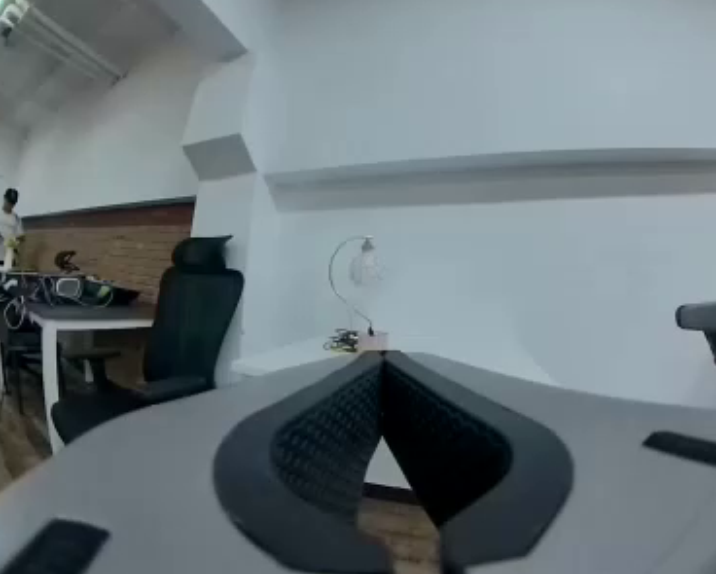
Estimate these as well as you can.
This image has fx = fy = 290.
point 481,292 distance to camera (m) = 1.144
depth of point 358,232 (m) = 1.309
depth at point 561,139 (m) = 0.870
